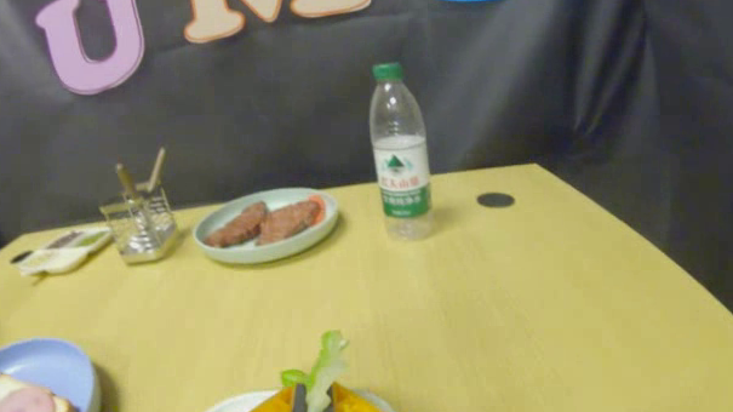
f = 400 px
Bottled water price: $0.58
Work out how much farther the small flat dish seen at x=64, y=250 lies from the camera than pixel x=566, y=332 does. Answer in mm. Roughly is fine.
=> roughly 272 millimeters
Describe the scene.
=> A yellow table stands in front of a dark backdrop decorated with large colourful letters. On it are a plastic bottle, an oval plate of browned meat, a metal mesh holder with utensils, and a few other dishes. At the bottom edge, orange gripper tips are near some leafy greens.
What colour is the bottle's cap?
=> Green
How far back from the lens is the blue plate seen at x=68, y=371? Answer in mm. Roughly is fine.
=> roughly 272 millimeters
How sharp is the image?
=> The image is rather soft and slightly blurry.
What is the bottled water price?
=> The bottled water price is $0.58.
